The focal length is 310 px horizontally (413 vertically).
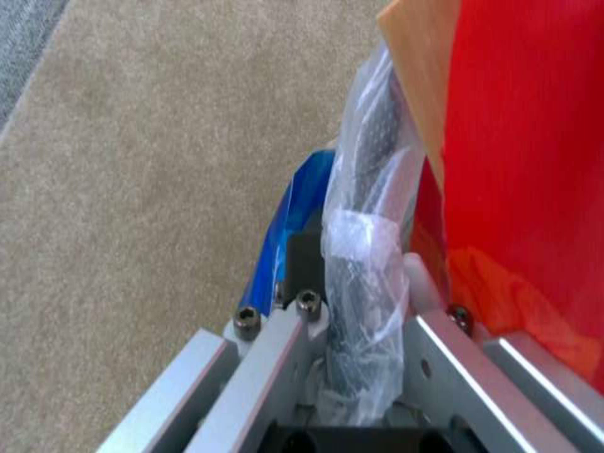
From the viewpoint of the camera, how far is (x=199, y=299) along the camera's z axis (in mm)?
361

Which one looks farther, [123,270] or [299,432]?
[123,270]

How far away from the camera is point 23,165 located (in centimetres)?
36.1

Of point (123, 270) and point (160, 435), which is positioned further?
point (123, 270)

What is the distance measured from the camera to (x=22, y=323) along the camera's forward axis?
320mm

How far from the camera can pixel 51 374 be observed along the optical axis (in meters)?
0.313

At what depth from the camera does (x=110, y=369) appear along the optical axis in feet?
1.063

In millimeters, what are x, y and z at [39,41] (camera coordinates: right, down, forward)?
(-349, -188, 407)

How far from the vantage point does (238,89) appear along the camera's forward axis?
0.447m

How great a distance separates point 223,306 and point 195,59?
274 millimetres

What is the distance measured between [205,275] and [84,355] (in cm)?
13.7

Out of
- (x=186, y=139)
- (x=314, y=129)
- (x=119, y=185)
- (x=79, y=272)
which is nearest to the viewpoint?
(x=79, y=272)

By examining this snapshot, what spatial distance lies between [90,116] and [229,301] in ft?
0.844

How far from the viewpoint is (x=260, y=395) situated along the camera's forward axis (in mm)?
67

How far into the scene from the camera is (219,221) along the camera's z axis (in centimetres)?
39.0

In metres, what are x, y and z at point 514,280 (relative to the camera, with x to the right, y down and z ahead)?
(0.067, 0.012, 0.096)

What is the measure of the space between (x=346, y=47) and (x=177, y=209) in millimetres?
335

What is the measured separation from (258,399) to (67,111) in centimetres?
45.5

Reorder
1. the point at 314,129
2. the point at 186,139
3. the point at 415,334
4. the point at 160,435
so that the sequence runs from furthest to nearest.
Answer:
the point at 314,129 → the point at 186,139 → the point at 415,334 → the point at 160,435

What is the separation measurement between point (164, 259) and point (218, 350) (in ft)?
1.045

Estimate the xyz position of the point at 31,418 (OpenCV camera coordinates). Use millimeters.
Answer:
(-265, 140, 300)

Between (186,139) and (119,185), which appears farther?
(186,139)

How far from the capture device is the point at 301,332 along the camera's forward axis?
0.088 m
